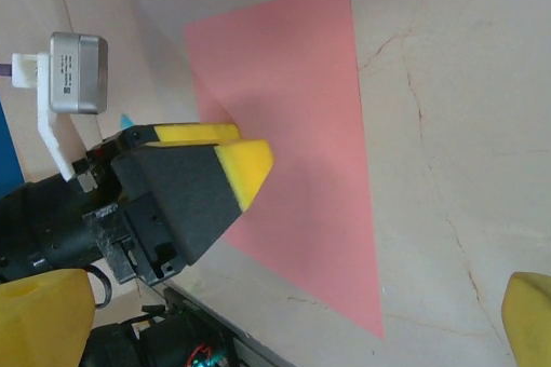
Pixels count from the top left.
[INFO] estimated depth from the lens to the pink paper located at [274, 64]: 10 inches
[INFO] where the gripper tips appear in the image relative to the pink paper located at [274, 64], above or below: Below
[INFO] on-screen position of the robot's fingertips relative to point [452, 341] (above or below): Above
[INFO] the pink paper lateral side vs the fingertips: Left
